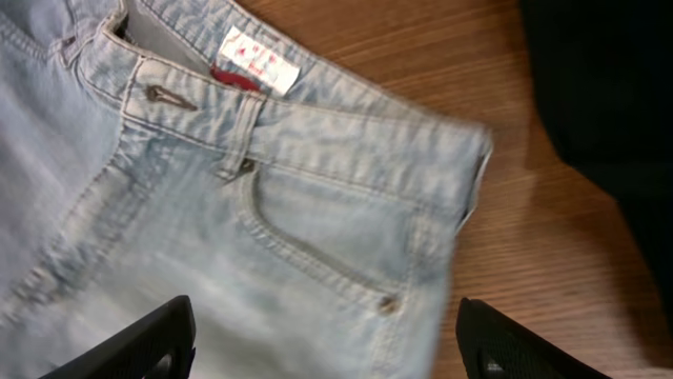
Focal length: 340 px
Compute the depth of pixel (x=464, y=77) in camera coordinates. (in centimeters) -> about 18.7 centimeters
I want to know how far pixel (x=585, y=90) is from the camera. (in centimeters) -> about 15.4 centimeters
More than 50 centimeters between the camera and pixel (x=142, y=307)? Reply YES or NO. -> NO
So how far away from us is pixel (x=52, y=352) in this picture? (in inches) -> about 9.7 inches
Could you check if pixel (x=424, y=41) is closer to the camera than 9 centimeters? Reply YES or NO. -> NO
